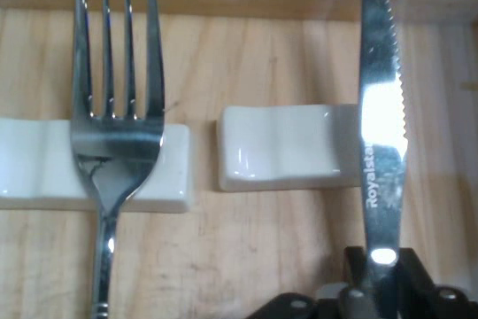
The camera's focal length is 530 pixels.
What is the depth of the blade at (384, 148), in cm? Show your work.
Actual size ≈ 1.5 cm
Endpoints: (362, 150), (407, 148)
Size in the image = sqrt((407 - 362)^2 + (150 - 148)^2) = 45 px
Depth = focal length * actual size / size in the image = 530 * 1.5 / 45 = 17.7 cm
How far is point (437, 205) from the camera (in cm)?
23.3
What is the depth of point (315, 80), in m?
0.24
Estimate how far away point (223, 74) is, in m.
0.24
